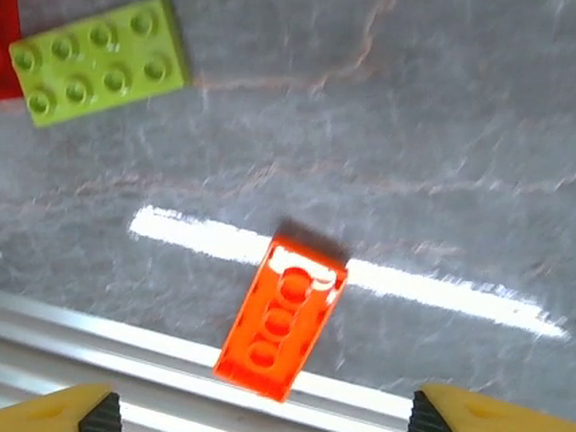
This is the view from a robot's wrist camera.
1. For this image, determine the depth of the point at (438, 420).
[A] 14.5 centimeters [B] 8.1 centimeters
B
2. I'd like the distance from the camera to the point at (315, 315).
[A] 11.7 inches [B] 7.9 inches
B
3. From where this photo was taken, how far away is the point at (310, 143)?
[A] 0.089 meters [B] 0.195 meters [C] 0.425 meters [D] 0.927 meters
B
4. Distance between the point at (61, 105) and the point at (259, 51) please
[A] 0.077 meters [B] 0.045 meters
A
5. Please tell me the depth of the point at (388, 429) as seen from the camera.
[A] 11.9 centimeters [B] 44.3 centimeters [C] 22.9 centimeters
C
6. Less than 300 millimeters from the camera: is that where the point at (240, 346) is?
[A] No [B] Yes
B
